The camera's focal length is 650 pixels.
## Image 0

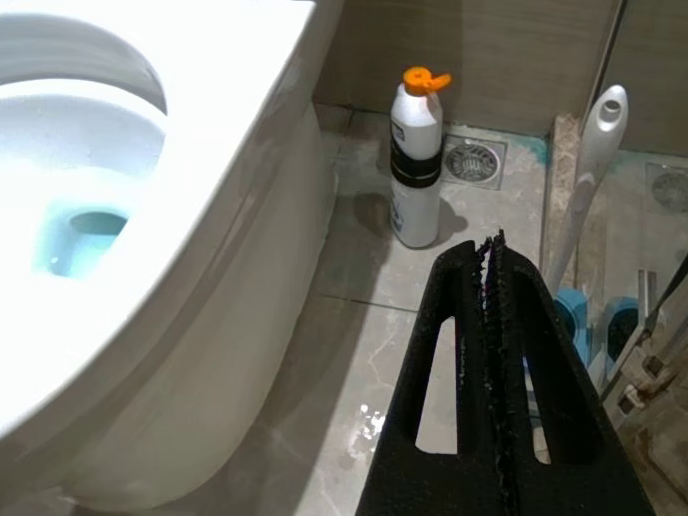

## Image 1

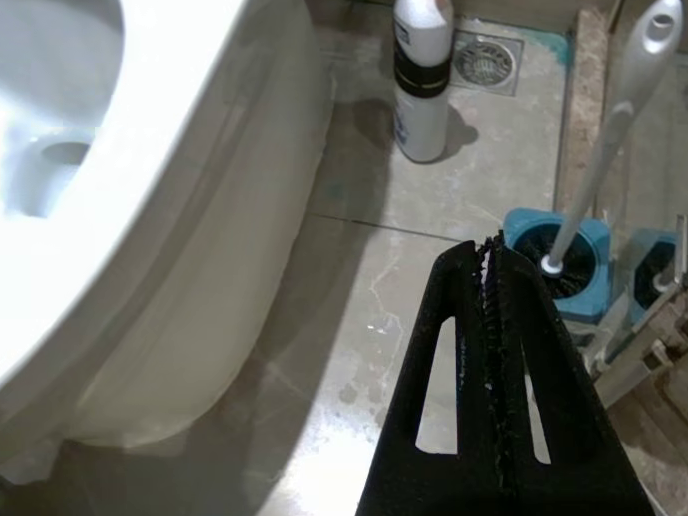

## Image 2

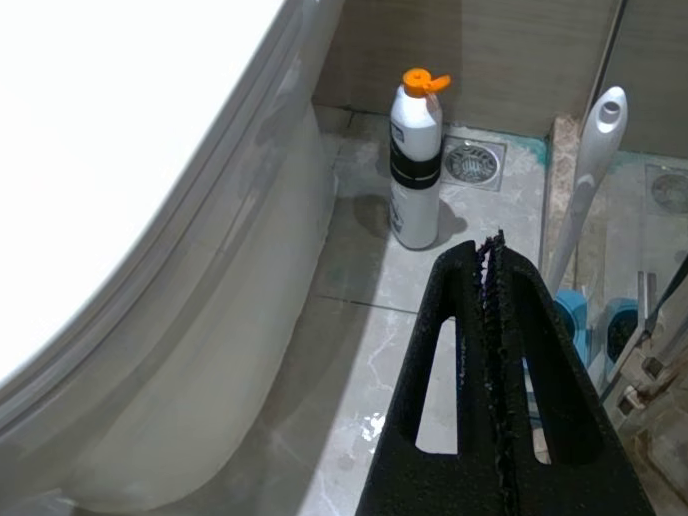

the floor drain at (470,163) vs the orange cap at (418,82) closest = The orange cap.
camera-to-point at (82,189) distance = 15.8in.
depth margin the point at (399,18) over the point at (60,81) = 18.9in.
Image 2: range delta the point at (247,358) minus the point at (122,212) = 14.2in.
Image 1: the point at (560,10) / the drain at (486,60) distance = 4.9in.
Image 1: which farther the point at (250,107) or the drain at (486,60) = The drain at (486,60).
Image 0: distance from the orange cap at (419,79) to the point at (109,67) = 12.5in.
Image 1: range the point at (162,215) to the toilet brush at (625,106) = 11.2in.
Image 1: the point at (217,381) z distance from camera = 27.7in.
